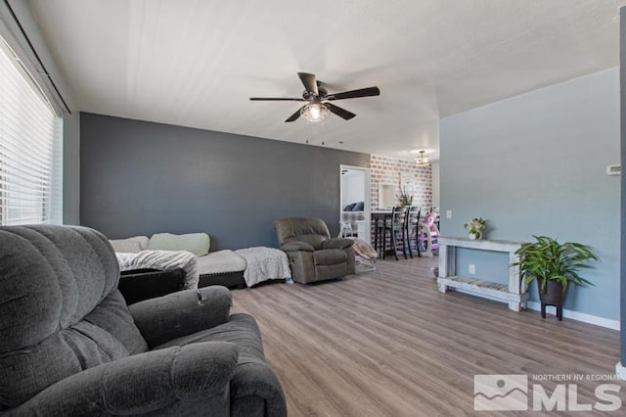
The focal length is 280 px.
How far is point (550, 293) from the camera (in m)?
2.799
